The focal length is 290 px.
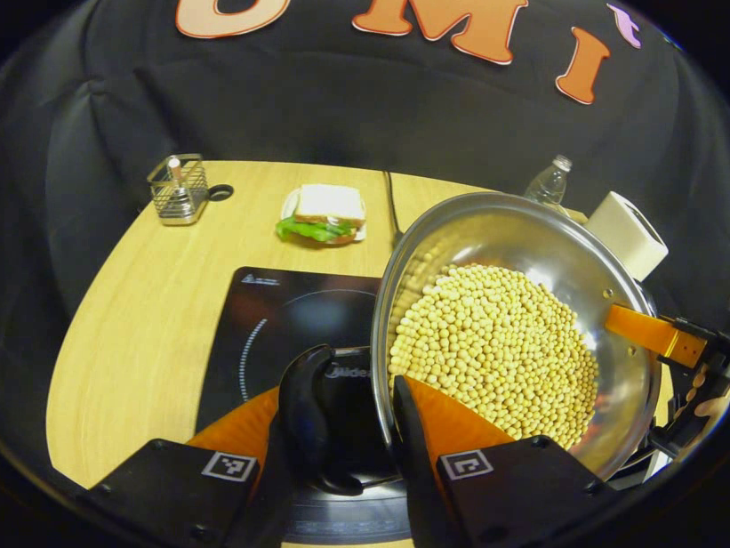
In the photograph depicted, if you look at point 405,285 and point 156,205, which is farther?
point 156,205

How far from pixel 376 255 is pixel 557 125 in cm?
61.8

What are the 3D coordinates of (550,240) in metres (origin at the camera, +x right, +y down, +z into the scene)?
(0.174, -0.033, 0.223)

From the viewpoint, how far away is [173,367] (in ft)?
0.764

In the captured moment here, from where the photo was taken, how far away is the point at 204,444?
0.220 feet

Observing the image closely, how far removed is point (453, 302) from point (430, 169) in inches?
22.01

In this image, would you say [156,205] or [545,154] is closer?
[156,205]

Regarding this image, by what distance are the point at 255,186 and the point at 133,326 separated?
1.203 ft

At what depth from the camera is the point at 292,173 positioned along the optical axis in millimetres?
547

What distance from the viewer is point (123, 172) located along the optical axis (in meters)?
0.548

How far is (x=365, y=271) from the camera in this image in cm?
38.9

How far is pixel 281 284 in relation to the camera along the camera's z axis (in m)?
0.292

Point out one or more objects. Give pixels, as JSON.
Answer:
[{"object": "flat black glass induction cooktop", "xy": [275, 320]}]

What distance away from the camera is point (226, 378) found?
20.5 centimetres

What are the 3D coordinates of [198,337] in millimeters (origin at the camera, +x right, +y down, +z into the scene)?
(-180, 81, 266)

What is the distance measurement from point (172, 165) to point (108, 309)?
0.238 meters

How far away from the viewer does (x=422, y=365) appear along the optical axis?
0.167m

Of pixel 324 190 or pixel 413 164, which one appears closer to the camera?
pixel 324 190
